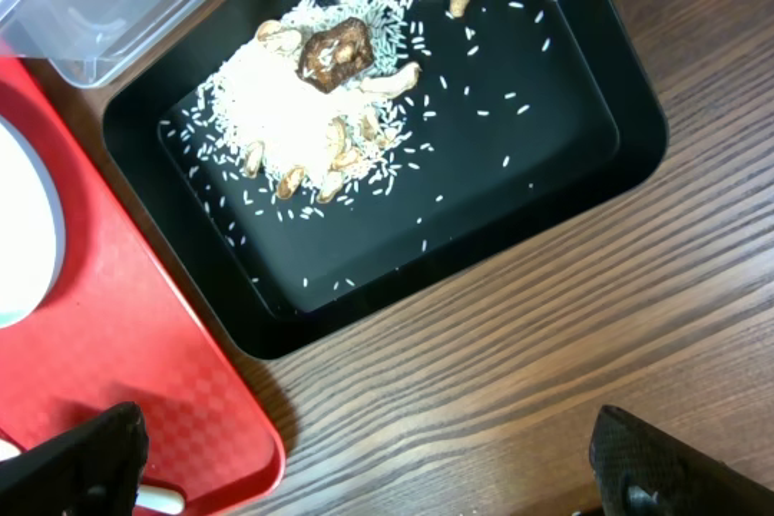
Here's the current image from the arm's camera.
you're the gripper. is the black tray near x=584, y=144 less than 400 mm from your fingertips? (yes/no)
yes
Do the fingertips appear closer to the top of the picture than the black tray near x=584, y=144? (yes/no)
no
